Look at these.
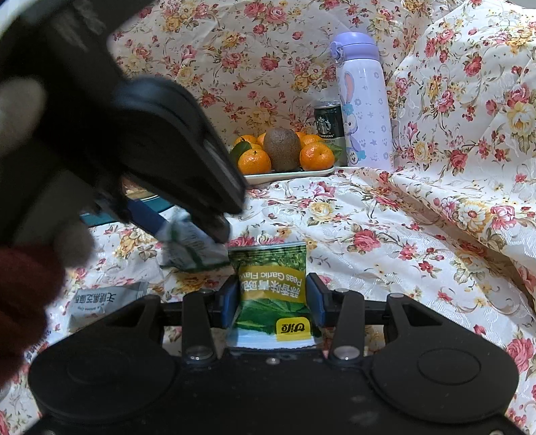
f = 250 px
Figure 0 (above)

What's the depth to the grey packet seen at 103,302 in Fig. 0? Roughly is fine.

The camera sees the grey packet seen at 103,302 in Fig. 0 at a depth of 14 centimetres.

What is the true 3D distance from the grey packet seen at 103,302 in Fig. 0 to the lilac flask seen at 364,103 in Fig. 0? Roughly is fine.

In the real scene, the grey packet seen at 103,302 in Fig. 0 and the lilac flask seen at 364,103 in Fig. 0 are separated by 33 centimetres, point to point.

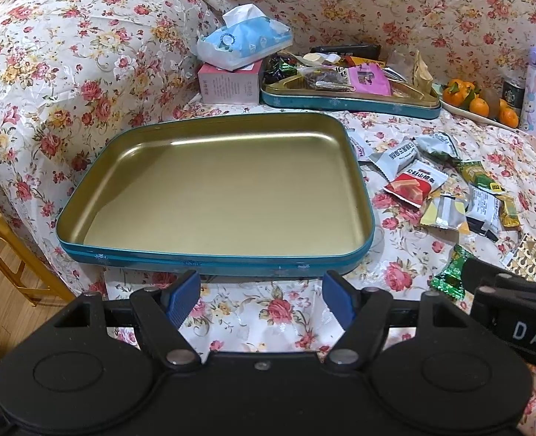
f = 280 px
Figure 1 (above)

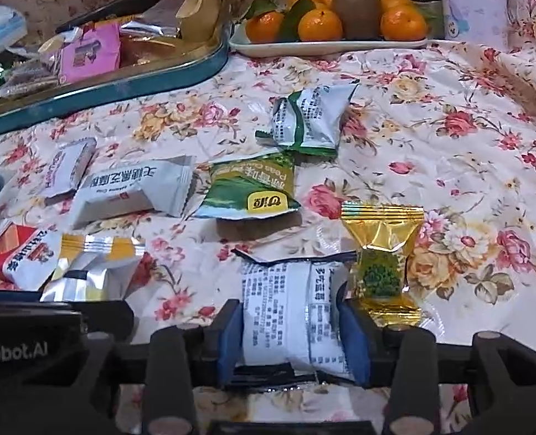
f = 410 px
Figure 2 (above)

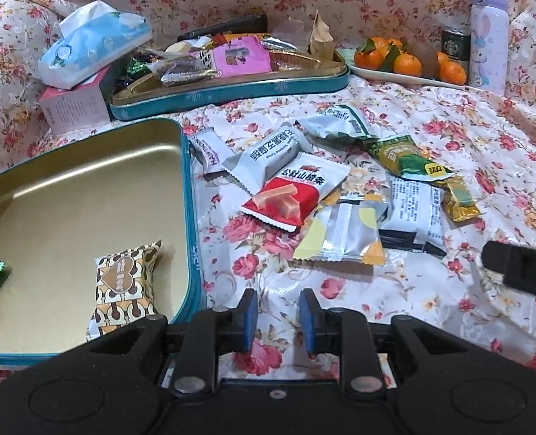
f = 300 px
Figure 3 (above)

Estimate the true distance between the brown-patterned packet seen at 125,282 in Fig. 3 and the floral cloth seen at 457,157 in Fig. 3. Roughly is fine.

As the crow flies, the brown-patterned packet seen at 125,282 in Fig. 3 to the floral cloth seen at 457,157 in Fig. 3 is 30 centimetres.

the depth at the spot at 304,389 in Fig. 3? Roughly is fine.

The z-distance from the camera to the spot at 304,389 in Fig. 3 is 6 centimetres.

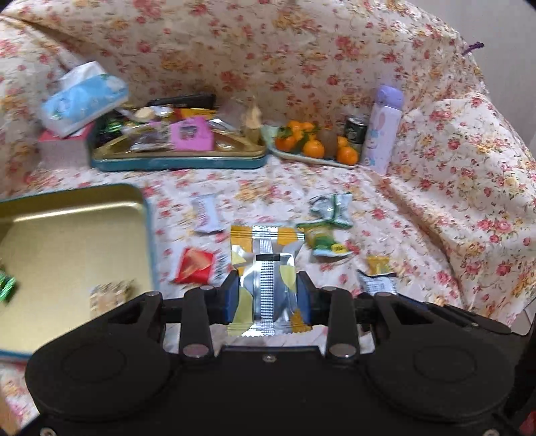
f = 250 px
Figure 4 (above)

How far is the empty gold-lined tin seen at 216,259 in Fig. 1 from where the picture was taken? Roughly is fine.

The empty gold-lined tin seen at 216,259 in Fig. 1 sits 20 centimetres from the camera.

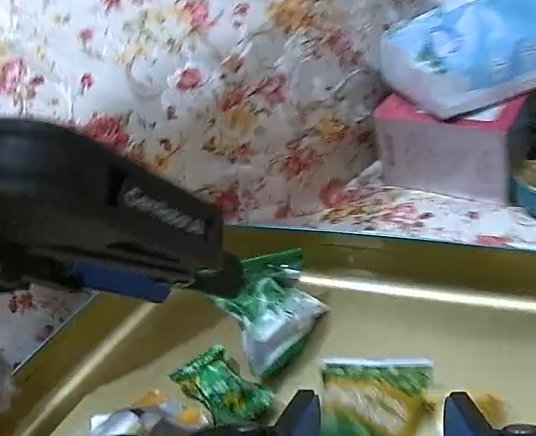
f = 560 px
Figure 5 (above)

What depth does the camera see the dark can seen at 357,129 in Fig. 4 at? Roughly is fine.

The dark can seen at 357,129 in Fig. 4 sits 50 centimetres from the camera.

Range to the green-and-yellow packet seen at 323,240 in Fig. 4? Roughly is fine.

The green-and-yellow packet seen at 323,240 in Fig. 4 appears at a camera distance of 30 centimetres.

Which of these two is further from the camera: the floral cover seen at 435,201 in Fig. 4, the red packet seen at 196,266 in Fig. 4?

As for the floral cover seen at 435,201 in Fig. 4 and the red packet seen at 196,266 in Fig. 4, the farther away is the floral cover.

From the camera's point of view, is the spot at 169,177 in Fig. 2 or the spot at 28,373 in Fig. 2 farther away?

Comparing the spot at 169,177 in Fig. 2 and the spot at 28,373 in Fig. 2, the more distant object is the spot at 169,177 in Fig. 2.

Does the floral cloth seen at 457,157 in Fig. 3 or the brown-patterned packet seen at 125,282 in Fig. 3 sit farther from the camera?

Given the floral cloth seen at 457,157 in Fig. 3 and the brown-patterned packet seen at 125,282 in Fig. 3, the farther one from the lens is the floral cloth.

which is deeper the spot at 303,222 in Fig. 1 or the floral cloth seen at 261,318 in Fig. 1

Ranking the spot at 303,222 in Fig. 1 and the floral cloth seen at 261,318 in Fig. 1 by depth, the farther comes out as the spot at 303,222 in Fig. 1.

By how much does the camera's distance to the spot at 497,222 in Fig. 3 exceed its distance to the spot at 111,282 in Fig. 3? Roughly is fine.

Relative to the camera, the spot at 497,222 in Fig. 3 is deeper than the spot at 111,282 in Fig. 3 by 3 centimetres.

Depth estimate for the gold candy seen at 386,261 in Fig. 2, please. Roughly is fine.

In camera coordinates, the gold candy seen at 386,261 in Fig. 2 has a depth of 15 centimetres.

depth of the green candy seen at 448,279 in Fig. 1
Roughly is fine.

From where the picture was taken, the green candy seen at 448,279 in Fig. 1 is about 20 centimetres away.

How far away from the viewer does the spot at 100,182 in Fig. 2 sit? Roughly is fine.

Along the camera's viewing axis, the spot at 100,182 in Fig. 2 is 24 centimetres out.

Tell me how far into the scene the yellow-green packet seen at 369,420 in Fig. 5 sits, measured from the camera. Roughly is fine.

The camera is separated from the yellow-green packet seen at 369,420 in Fig. 5 by 22 centimetres.

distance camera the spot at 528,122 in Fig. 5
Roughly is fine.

The spot at 528,122 in Fig. 5 lies at roughly 35 centimetres from the camera.

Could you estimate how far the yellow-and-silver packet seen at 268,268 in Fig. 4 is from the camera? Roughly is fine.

The yellow-and-silver packet seen at 268,268 in Fig. 4 has a depth from the camera of 16 centimetres.

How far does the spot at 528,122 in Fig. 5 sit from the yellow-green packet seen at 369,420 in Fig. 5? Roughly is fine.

The real-world distance between the yellow-green packet seen at 369,420 in Fig. 5 and the spot at 528,122 in Fig. 5 is approximately 24 centimetres.

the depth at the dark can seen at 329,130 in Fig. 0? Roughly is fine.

The dark can seen at 329,130 in Fig. 0 appears at a camera distance of 34 centimetres.

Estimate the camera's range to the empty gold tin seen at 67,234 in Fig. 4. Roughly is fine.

From where the picture was taken, the empty gold tin seen at 67,234 in Fig. 4 is about 23 centimetres away.

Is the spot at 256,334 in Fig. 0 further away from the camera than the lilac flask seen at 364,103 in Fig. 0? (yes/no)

No.

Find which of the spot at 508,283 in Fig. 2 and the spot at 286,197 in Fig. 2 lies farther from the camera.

Of the spot at 508,283 in Fig. 2 and the spot at 286,197 in Fig. 2, the one with the larger depth is the spot at 286,197 in Fig. 2.

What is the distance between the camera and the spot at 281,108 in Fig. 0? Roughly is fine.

The z-distance from the camera to the spot at 281,108 in Fig. 0 is 38 centimetres.

